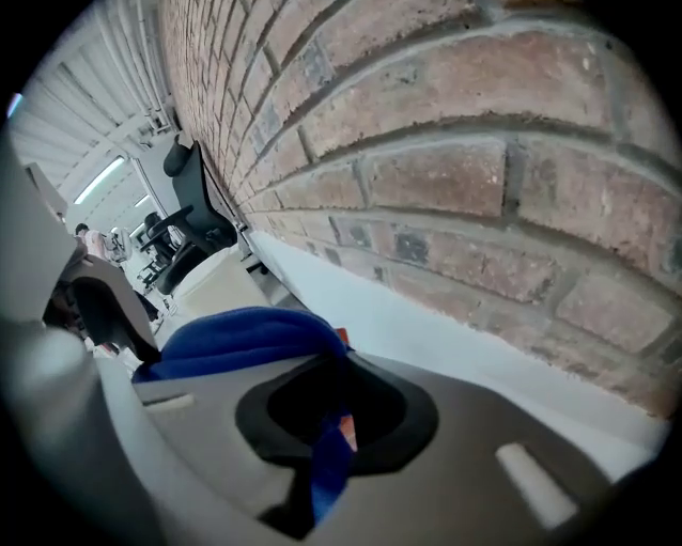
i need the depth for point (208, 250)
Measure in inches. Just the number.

27.4

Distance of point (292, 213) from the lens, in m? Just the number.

0.319

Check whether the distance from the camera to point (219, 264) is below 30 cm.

no

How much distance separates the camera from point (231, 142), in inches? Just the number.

12.6

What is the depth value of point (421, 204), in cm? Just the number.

11.4

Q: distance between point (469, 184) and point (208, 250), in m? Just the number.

0.984

